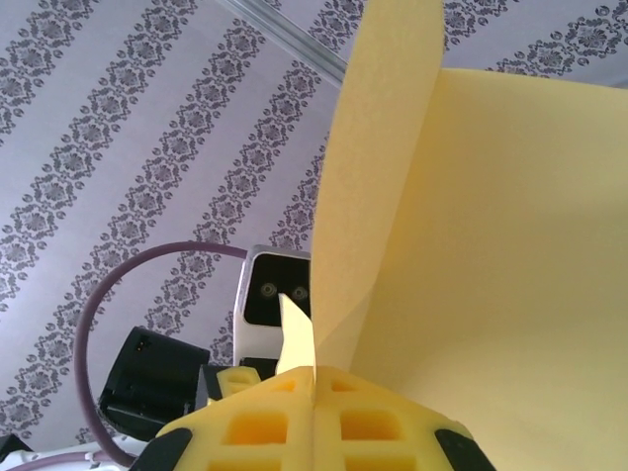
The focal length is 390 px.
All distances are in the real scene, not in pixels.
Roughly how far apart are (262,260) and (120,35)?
0.681 m

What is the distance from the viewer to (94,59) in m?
0.676

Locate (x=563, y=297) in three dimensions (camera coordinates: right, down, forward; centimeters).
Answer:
(9.1, 2.2, 14.0)

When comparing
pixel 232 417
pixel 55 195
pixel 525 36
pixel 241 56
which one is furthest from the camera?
pixel 241 56

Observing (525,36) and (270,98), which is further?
(270,98)

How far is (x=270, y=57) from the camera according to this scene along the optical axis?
30.17 inches

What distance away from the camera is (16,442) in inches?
14.94

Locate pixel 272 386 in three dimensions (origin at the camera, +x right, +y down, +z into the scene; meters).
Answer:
(-0.009, 0.031, 0.079)

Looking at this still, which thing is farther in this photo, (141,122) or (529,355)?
(141,122)

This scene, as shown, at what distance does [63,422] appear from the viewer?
0.676 m

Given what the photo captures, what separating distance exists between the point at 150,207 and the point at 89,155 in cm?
13.4

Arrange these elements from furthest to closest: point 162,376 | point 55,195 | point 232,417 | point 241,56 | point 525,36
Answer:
point 241,56, point 55,195, point 525,36, point 162,376, point 232,417

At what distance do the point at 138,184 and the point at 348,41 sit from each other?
47.5cm

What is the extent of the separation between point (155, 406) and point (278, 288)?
0.116 meters

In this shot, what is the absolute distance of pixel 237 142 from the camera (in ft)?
2.473

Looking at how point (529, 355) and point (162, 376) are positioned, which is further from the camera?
point (162, 376)

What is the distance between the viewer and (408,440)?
0.060 meters

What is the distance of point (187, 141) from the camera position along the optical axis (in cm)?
72.6

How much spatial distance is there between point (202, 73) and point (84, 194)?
1.004 feet

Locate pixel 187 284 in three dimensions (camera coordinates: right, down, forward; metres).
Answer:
(-0.239, 0.092, 0.732)

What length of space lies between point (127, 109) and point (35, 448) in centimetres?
61.7

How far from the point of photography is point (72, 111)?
26.32 inches

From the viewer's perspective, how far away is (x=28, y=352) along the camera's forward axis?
65.7cm
